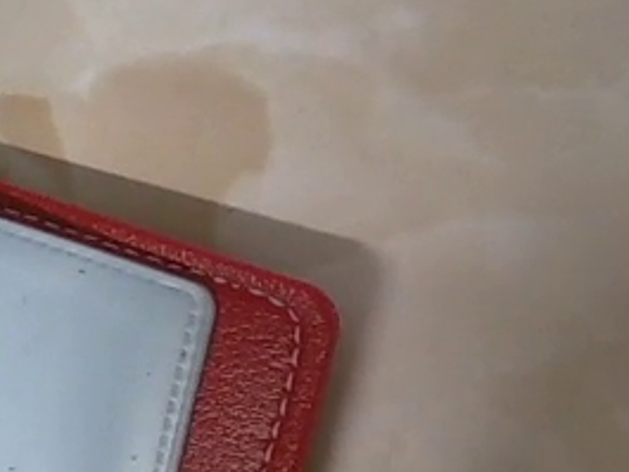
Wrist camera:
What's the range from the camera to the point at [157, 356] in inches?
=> 4 inches, roughly.
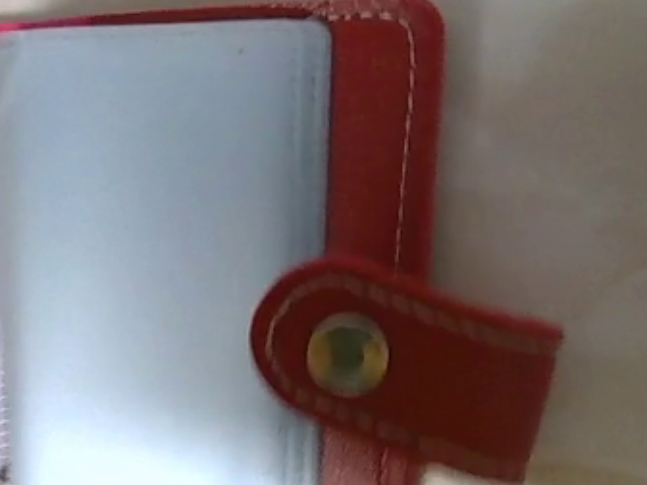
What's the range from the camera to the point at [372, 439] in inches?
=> 4 inches, roughly.
